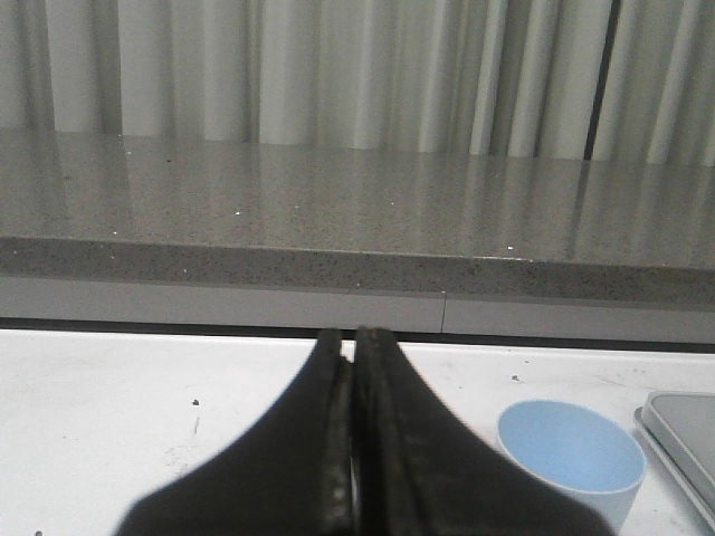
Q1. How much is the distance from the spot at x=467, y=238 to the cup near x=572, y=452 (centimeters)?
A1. Approximately 27.8 cm.

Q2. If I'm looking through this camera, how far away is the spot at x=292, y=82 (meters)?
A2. Approximately 1.008 m.

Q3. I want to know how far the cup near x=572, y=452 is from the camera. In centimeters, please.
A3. Approximately 33.7 cm.

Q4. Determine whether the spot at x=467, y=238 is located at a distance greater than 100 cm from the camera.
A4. No.

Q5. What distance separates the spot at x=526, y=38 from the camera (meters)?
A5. Approximately 0.977 m.

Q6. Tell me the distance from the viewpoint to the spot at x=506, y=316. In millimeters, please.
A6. Approximately 556 mm.

